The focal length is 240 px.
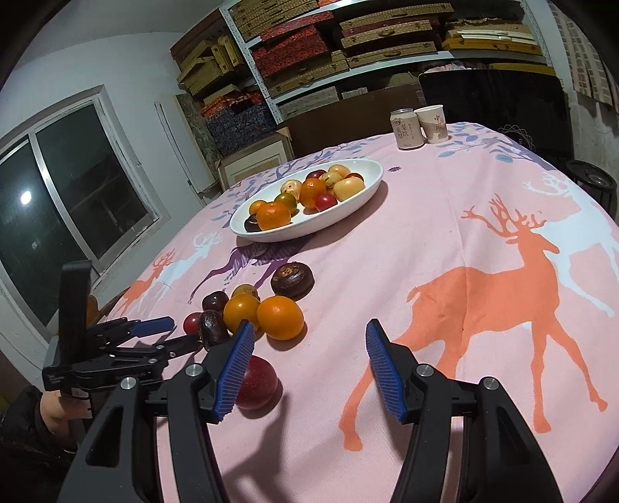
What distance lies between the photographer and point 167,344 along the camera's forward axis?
17.7 centimetres

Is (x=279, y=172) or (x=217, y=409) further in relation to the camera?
(x=279, y=172)

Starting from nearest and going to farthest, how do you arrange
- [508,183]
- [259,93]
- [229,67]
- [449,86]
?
[508,183]
[449,86]
[229,67]
[259,93]

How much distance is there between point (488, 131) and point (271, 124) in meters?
1.42

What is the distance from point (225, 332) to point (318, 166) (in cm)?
38.2

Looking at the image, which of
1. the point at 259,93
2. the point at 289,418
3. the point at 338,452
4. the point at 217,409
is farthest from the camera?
the point at 259,93

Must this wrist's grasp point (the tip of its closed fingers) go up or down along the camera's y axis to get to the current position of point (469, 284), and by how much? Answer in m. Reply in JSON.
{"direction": "up", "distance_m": 0.021}

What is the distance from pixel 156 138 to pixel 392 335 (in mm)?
1780

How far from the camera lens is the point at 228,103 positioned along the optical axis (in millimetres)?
1437

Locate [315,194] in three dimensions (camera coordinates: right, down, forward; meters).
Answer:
(0.005, -0.097, 0.325)

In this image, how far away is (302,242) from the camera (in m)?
0.30

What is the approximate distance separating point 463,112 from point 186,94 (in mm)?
1910

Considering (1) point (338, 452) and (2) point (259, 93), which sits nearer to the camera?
(1) point (338, 452)

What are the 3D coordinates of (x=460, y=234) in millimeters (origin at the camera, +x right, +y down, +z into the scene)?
(141, -28, 193)

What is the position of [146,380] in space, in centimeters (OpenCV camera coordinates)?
(-13.1, 9.2, 13.9)

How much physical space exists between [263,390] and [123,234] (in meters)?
1.55

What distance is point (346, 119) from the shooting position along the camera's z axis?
47.41 inches

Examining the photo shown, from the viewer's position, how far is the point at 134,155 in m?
1.09

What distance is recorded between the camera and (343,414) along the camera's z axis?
11.9cm

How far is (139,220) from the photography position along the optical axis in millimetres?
1248

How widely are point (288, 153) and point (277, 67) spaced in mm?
576

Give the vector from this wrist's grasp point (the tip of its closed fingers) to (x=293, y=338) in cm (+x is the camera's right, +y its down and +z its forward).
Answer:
(-1.5, 2.4, 5.8)

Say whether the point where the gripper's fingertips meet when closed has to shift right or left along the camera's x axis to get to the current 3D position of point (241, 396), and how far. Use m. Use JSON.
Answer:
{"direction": "left", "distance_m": 0.045}

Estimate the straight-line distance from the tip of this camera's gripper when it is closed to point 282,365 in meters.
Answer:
0.06

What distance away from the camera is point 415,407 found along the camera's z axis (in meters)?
0.06

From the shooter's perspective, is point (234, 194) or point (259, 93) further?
point (259, 93)

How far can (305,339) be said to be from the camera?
181 millimetres
